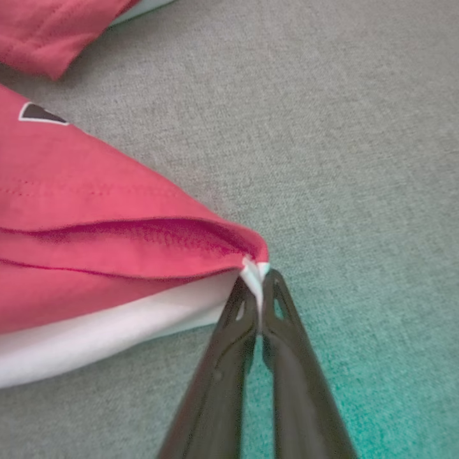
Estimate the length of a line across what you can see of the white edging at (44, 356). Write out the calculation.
Real size ≈ 1.5 cm
Opposite edges: (36, 327), (50, 376)
Size in the image = √((50 - 36)² + (376 - 327)²) = 51 px
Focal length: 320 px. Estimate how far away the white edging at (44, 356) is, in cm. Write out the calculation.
Depth = focal length × real size / size in the image = 320 × 1.5 / 51 = 9.4 cm
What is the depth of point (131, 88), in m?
0.135
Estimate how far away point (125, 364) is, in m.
0.096
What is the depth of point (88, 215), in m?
0.098
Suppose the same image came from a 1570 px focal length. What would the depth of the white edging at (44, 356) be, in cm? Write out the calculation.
Depth = focal length × real size / size in the image = 1570 × 1.5 / 51 = 46.2 cm
